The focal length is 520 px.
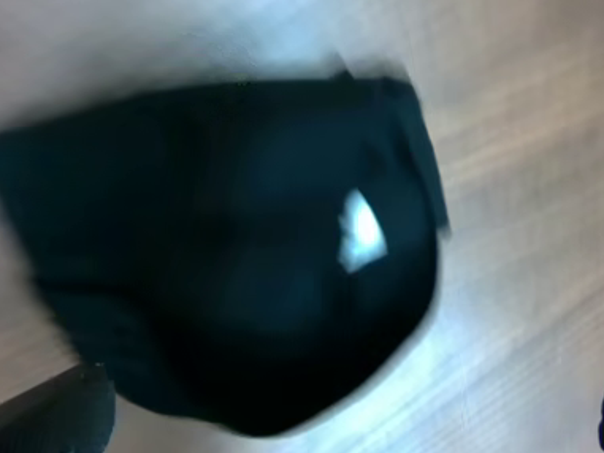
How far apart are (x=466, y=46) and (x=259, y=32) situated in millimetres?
124

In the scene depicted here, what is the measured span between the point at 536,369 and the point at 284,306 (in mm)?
203

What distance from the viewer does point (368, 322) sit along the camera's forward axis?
33.3 cm

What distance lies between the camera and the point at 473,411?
37.2cm

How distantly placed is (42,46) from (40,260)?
0.114m

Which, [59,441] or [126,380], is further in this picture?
[126,380]

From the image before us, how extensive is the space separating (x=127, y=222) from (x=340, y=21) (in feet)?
0.538

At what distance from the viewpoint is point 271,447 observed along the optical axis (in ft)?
1.166

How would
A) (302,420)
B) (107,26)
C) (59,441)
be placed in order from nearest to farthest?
(59,441) < (107,26) < (302,420)

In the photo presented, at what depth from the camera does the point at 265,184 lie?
295 millimetres

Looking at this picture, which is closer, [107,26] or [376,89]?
[107,26]

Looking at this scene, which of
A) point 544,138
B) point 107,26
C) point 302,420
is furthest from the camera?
point 302,420

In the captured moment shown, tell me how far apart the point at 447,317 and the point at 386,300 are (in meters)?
0.052

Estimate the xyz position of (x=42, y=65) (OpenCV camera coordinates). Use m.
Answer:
(-0.132, -0.083, 0.277)

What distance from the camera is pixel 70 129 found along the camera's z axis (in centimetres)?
28.5

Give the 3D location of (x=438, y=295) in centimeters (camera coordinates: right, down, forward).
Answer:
(9.3, 4.7, 34.3)

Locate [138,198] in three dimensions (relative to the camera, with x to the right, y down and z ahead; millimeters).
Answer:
(-89, -16, 295)

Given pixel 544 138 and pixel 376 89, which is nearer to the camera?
pixel 376 89

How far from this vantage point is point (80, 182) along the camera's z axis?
0.290 m

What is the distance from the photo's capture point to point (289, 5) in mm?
283

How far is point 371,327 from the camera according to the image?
335mm

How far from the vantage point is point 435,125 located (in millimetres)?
311
